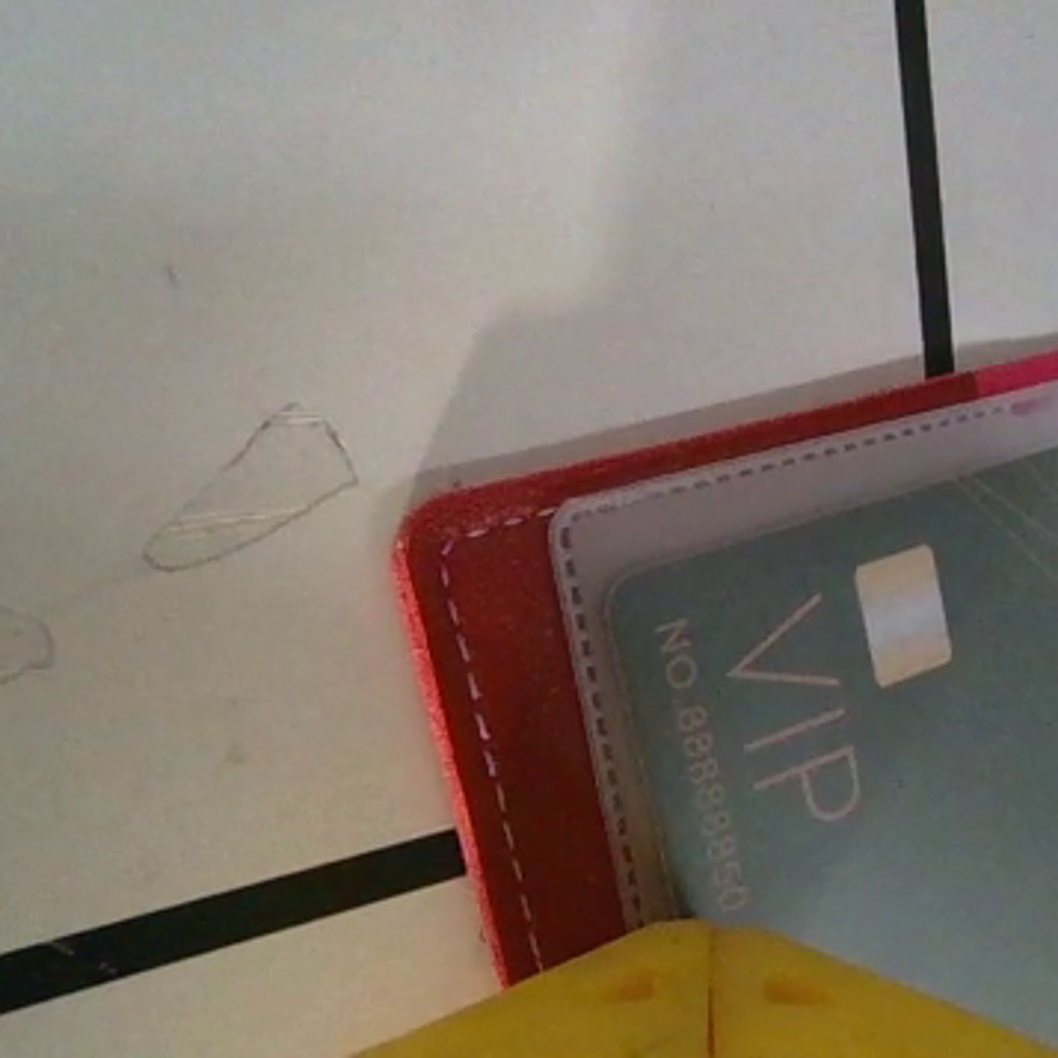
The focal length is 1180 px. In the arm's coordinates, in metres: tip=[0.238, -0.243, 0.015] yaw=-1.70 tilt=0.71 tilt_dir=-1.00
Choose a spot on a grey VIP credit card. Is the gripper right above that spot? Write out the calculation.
Grey VIP credit card: at (890, 703)
Where the gripper would land: (654, 959)
Error right in the picture ≈ 0.018 m
Error up in the picture ≈ 0.022 m
Picture right, in the arm's axes = (cos(yaw), sin(yaw)) = (cos(-1.70), sin(-1.70)) = (-0.129, -0.992)
Picture up, in the arm's axes = (-sin(yaw), cos(yaw)) = (0.992, -0.129)
Move = error right × picture right + error up × picture up = 0.018 × (-0.129, -0.992) + 0.022 × (0.992, -0.129) = (0.020, -0.021) m
New position = tip + move = (0.238, -0.243) + (0.020, -0.021) = (0.258, -0.264) m
Length of the move = √(0.020² + (-0.021)²) = 0.029 m
Lined up (within 0.02 m)? 0.029 ≥ 0.02, so no
